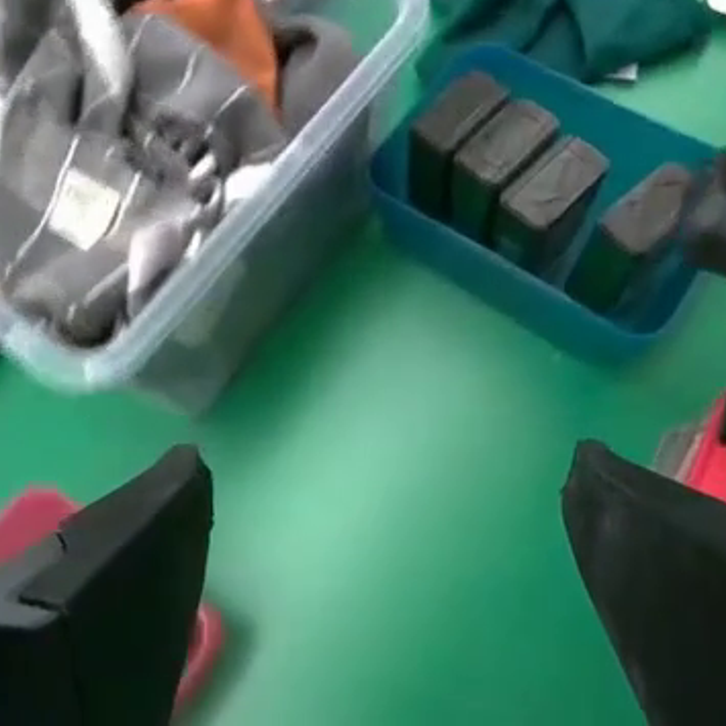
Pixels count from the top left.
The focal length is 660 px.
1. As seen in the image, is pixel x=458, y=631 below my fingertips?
yes
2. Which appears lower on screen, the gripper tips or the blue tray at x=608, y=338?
the gripper tips
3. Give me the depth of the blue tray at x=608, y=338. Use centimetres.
35.0
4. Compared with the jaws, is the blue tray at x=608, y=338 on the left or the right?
right
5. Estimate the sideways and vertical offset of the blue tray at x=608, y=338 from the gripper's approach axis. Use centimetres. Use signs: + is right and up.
[13.9, -5.1]
